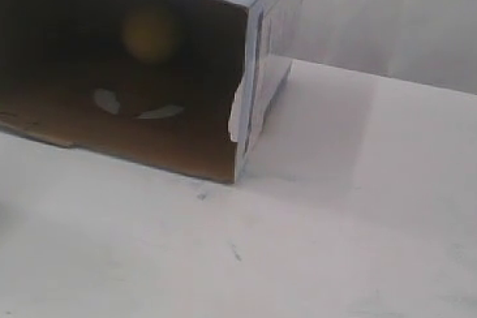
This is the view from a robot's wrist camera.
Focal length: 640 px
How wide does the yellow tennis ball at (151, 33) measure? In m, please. 0.059
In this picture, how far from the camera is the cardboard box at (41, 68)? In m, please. 0.609
